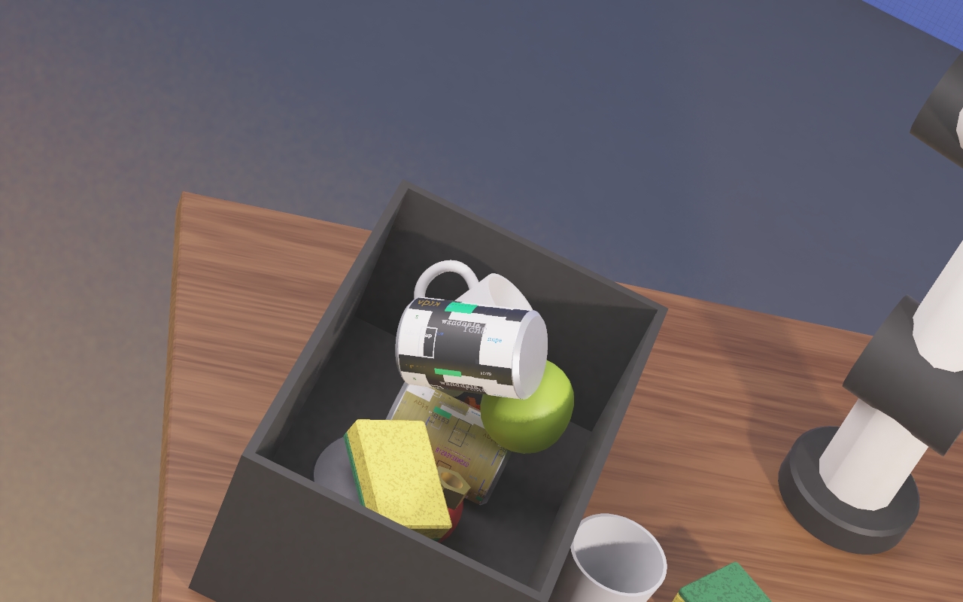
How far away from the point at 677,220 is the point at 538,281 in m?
1.687

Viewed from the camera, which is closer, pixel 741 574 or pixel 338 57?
pixel 741 574

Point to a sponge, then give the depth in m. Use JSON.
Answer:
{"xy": [398, 474], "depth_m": 2.010}

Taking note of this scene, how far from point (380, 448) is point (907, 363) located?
19.04 inches

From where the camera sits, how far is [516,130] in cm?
388.1

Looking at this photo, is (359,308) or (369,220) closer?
(359,308)

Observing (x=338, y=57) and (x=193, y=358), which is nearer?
(x=193, y=358)

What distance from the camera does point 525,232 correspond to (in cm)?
372.1

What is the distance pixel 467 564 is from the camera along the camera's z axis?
1894mm

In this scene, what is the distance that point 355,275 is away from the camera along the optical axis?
2.075 m

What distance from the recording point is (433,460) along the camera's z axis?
2035 mm

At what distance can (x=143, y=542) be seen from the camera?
3.079 meters

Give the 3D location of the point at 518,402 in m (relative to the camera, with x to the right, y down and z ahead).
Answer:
(0.031, 0.085, 2.070)

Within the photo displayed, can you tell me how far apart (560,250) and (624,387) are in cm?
161.3

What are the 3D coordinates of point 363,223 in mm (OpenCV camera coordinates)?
(-173, -113, 3616)

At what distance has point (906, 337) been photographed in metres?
2.170

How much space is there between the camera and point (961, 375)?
215.9cm

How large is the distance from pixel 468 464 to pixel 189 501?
24.0 centimetres
